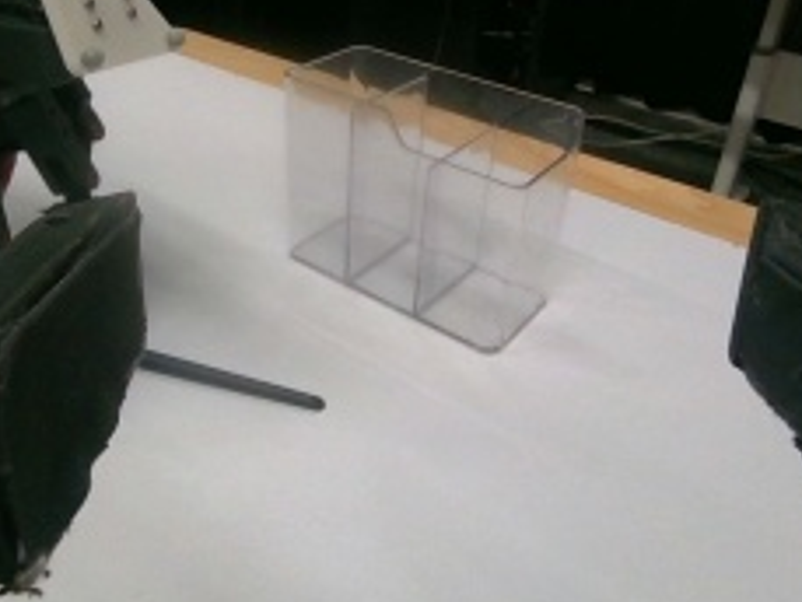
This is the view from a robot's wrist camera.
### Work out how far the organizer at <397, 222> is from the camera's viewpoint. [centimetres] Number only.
34.5

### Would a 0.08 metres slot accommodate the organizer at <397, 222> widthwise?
No

